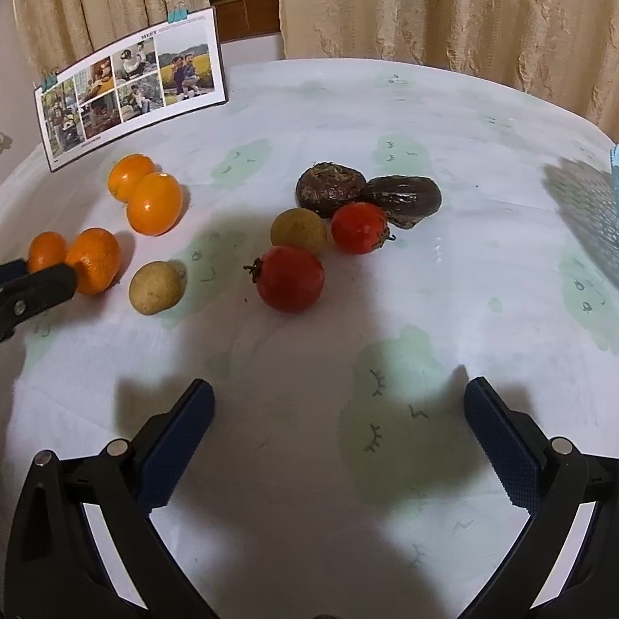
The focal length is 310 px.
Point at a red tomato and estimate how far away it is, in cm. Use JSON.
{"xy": [290, 278], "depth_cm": 12.2}
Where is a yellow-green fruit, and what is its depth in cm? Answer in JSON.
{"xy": [298, 228], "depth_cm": 14.0}
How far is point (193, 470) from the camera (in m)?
0.096
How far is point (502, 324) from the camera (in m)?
0.128
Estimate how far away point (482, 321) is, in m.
0.130
